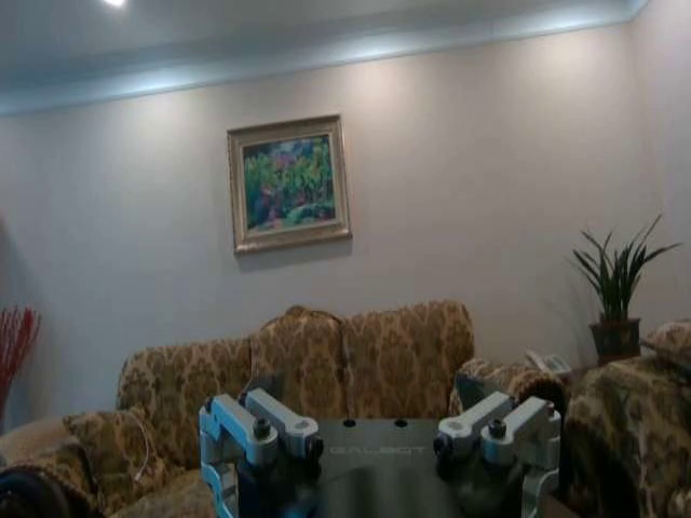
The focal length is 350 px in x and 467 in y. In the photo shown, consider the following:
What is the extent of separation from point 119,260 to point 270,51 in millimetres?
1473

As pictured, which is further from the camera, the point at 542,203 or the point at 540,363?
the point at 542,203

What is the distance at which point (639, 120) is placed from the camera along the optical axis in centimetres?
244.6

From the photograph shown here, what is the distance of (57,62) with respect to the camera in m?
2.377

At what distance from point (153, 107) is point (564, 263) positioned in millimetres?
2913

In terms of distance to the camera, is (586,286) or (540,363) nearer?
(540,363)

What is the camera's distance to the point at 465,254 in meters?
2.339

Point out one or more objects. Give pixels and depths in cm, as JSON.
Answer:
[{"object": "framed painting", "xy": [289, 181], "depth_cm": 237.5}, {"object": "potted plant", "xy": [618, 292], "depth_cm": 207.6}]

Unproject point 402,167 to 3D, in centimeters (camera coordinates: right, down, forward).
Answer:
(36.4, -49.7, 239.9)

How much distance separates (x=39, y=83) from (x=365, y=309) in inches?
100.15

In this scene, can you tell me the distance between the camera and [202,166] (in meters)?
2.385

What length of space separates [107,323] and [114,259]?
31.3 cm

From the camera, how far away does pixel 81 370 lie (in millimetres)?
2215

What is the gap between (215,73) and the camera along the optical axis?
8.060ft

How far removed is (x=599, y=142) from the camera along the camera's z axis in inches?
95.51

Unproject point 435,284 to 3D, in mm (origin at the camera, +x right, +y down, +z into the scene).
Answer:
(571, 95, 2316)

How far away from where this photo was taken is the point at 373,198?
2.376 meters
